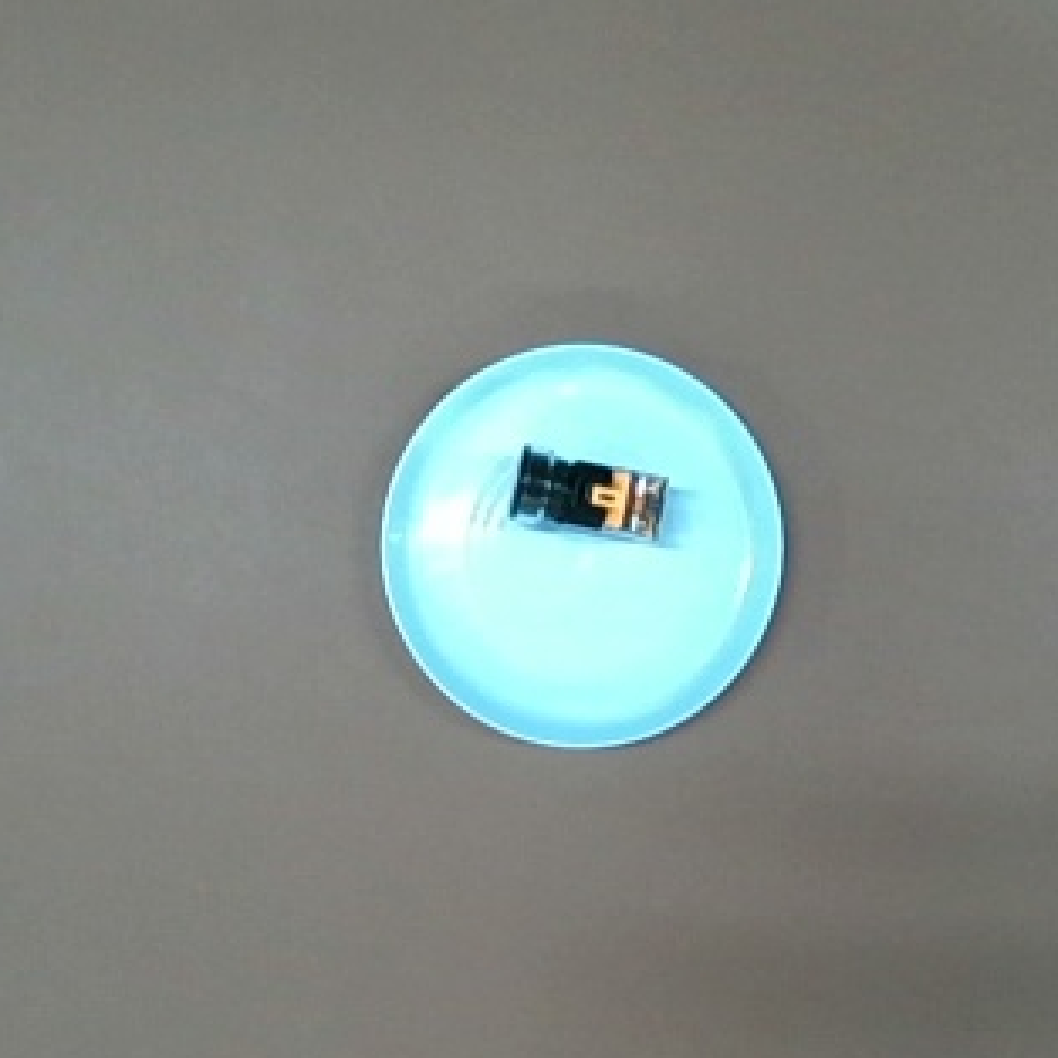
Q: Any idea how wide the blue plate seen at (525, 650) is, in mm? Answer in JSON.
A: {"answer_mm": 188}
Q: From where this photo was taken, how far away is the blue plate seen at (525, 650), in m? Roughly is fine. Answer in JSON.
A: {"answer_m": 0.62}
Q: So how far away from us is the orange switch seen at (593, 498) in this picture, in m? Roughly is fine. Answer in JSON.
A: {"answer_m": 0.58}
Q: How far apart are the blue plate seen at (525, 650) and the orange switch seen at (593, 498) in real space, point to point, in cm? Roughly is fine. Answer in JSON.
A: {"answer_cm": 8}
